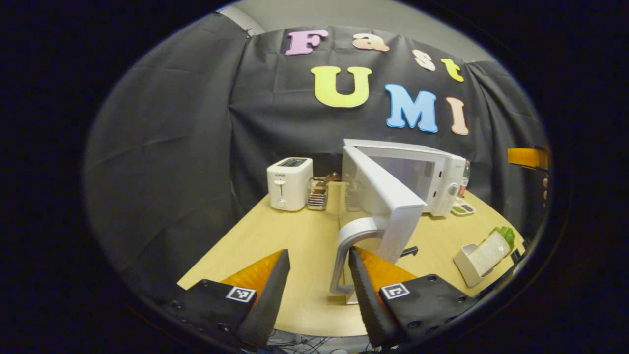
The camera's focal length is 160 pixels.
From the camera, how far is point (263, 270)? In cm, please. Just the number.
10

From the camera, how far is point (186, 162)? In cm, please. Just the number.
53

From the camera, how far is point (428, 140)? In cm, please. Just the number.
77

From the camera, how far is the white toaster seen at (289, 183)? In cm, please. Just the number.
54

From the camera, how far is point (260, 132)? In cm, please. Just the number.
83

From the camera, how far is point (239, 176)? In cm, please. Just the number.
94

